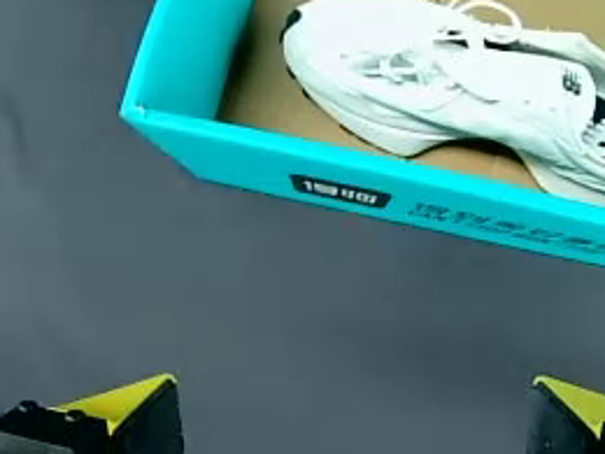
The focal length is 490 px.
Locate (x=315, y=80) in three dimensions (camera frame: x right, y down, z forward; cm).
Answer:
(0.7, -9.4, 30.5)

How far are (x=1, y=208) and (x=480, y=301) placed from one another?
0.396m

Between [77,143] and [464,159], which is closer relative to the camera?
[464,159]

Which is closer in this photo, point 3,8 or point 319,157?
point 319,157

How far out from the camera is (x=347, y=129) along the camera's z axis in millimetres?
350

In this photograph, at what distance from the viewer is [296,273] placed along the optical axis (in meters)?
0.345

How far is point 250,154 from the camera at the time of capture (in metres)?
0.237

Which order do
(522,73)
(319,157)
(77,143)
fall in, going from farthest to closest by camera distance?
(77,143)
(522,73)
(319,157)

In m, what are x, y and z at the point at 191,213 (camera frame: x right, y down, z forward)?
(-0.081, -0.010, 0.353)

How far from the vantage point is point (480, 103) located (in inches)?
10.06

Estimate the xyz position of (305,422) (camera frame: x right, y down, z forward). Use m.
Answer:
(0.000, 0.141, 0.335)

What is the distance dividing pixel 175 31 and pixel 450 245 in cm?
23.3

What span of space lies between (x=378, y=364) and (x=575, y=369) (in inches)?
6.19

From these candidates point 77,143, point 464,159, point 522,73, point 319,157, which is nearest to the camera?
point 319,157

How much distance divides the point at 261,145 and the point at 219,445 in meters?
0.238

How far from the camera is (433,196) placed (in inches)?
9.12

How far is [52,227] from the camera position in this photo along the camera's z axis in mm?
360

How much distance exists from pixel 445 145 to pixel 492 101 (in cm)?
8.9

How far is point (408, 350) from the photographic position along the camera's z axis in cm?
33.6

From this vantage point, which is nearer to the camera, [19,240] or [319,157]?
[319,157]

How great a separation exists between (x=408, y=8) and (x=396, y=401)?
27.2 centimetres

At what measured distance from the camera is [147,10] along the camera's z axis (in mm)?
372

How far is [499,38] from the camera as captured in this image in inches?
10.13
